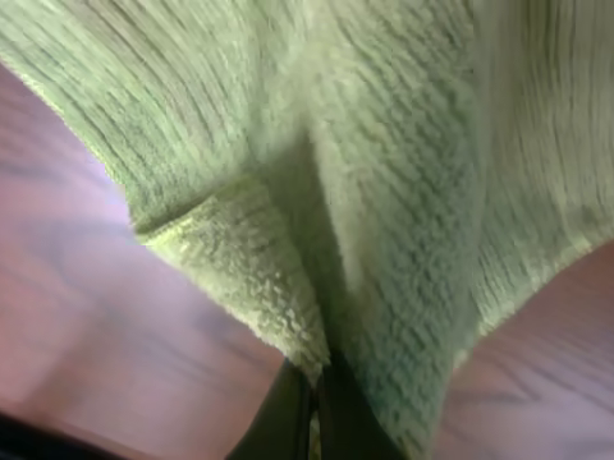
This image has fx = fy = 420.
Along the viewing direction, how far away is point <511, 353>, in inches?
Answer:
approx. 8.7 in
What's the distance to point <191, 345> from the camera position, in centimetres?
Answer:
approx. 24.0 cm
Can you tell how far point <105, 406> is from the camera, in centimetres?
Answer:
approx. 27.2 cm
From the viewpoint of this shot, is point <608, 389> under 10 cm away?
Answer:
no
